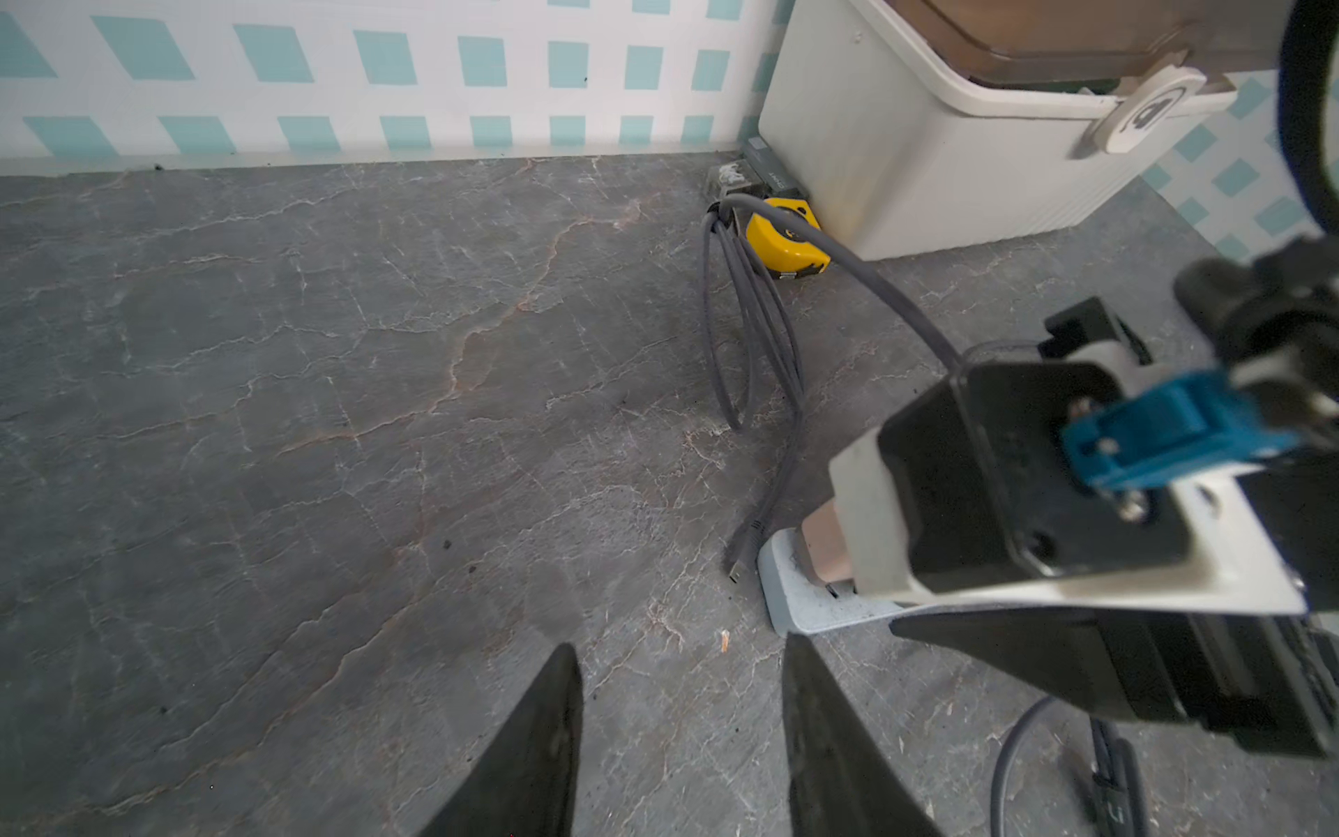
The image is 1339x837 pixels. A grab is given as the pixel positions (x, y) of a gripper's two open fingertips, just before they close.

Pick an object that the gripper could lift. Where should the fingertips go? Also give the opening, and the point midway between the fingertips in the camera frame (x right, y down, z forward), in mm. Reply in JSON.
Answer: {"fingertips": [[769, 269], [815, 261]], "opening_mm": 28, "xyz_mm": [58, -66, 233]}

